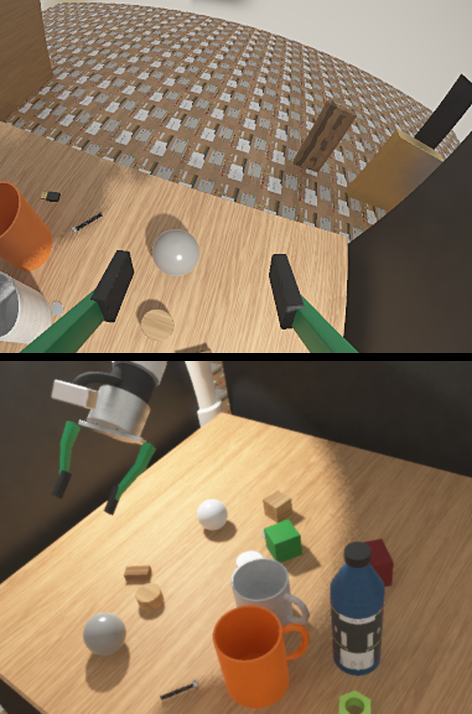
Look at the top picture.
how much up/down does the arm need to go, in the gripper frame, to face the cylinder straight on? 17.3 cm down
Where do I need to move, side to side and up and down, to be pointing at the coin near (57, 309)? 21.3 cm left, 16.9 cm down
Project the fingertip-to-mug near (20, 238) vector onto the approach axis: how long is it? 8.9 cm
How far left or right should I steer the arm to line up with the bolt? 19.4 cm left
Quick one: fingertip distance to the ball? 17.3 cm
